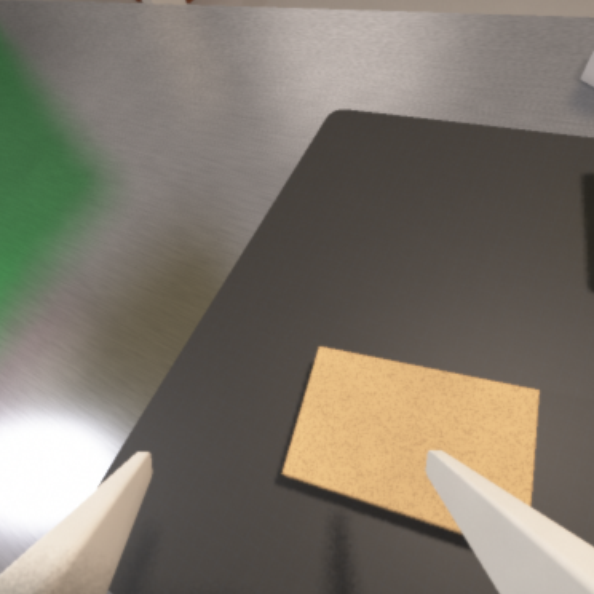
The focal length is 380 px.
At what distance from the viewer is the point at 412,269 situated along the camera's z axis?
0.875 ft

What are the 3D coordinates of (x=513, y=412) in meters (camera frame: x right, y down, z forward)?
(0.105, 0.058, 0.189)

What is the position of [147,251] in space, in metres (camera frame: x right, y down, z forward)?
(-0.128, -0.037, 0.319)

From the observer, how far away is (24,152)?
43.3 cm

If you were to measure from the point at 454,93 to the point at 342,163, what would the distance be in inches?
4.33

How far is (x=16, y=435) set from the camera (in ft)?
0.813

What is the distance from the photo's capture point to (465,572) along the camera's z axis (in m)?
0.173

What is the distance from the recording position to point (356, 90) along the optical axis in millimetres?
375

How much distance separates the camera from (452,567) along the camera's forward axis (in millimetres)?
175

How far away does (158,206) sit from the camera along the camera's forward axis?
345 mm

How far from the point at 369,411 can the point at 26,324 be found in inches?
11.33

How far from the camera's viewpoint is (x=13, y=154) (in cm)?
43.6
